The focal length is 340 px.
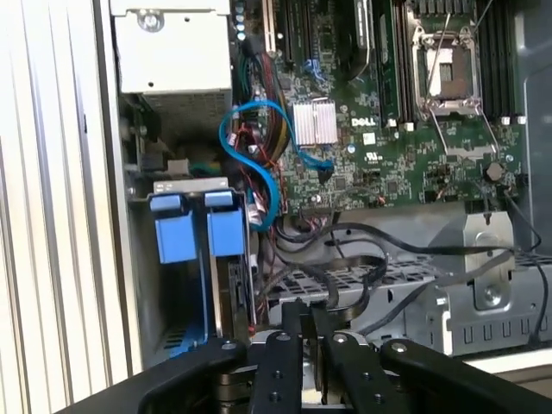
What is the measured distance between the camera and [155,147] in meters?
0.233

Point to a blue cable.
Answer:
(269, 185)

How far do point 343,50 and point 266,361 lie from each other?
313mm

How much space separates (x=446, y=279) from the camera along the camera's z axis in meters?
0.257

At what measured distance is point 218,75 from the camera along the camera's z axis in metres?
0.198

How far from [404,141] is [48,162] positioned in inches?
14.40

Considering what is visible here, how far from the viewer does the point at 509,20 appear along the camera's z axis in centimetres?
38.1

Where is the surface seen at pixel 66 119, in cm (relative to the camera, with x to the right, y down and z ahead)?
(-20.6, -9.1, 33.4)

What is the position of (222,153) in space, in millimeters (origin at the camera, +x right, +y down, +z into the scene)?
(-52, -57, 336)

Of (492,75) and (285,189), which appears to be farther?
(492,75)

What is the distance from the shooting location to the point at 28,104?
1.076 ft

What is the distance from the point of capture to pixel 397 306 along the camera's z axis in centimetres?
27.4

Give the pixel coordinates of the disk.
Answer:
[228, 233]

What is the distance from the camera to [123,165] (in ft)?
0.633

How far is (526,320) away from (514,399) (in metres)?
0.291

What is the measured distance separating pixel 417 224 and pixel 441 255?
7.8 cm

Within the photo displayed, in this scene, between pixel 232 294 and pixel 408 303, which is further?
pixel 408 303

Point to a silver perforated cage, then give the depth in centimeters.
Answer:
(402,273), 32.0 centimeters

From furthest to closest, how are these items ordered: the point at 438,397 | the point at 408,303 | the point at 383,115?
1. the point at 383,115
2. the point at 408,303
3. the point at 438,397

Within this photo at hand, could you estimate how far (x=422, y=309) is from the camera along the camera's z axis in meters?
0.260
